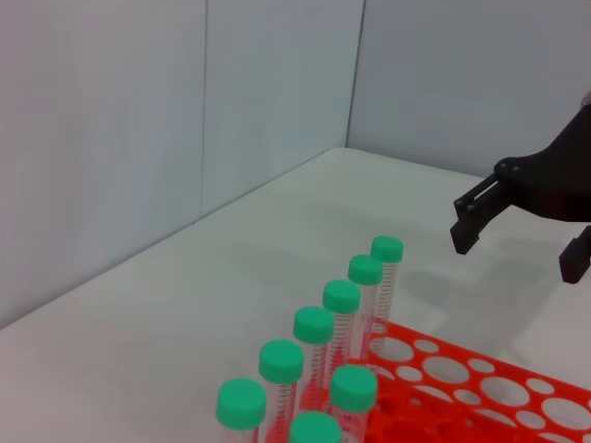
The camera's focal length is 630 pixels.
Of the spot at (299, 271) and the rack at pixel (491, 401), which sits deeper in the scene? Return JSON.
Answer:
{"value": "spot at (299, 271)"}
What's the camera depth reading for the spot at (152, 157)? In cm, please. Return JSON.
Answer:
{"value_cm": 60.2}
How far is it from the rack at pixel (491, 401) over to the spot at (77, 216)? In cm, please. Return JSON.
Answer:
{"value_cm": 35.4}
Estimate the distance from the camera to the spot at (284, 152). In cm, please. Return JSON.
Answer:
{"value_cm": 84.5}
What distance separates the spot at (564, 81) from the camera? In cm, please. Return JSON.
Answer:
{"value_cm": 85.3}
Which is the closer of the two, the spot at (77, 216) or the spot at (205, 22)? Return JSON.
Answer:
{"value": "spot at (77, 216)"}
